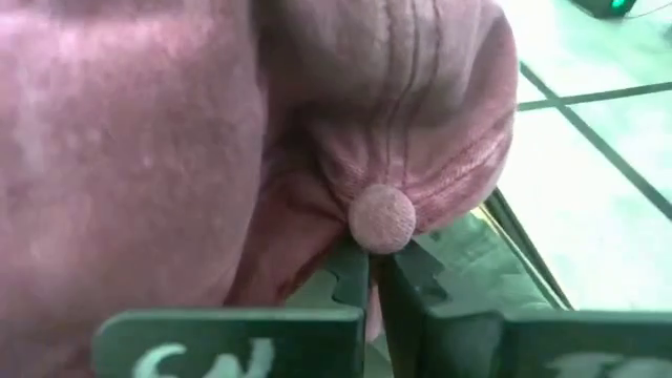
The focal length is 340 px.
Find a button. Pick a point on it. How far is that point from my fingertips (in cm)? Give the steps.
Where the fingertips would meet: at (367, 244), depth ≈ 10.9 cm
Button: at (381, 218), depth ≈ 8.7 cm
Ahead = object depth - fingertip depth = 8.7 - 10.9 = -2.2 cm
Right of the fingertips ≈ 0.1 cm
Down from the fingertips ≈ -1.0 cm
Total distance = √(ahead² + right² + down²) = √((-2.2)² + 0.1² + (-1.0)²) = 2.4 cm
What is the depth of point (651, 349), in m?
0.035
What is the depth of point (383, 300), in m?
0.086
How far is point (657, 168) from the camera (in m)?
1.588
